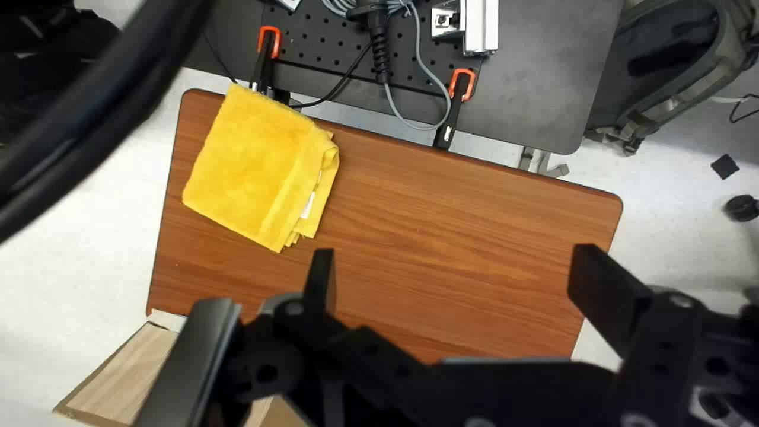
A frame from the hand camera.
**Question:** Compared with panning right, does panning the camera left carry less or more chance of the towel @ (264, 169) blocking the middle of the view?
**Answer:** more

**Question:** With pixel columns counted from the left edge, is the centre column minus the towel @ (264, 169)'s column positive or negative?
**Answer:** positive

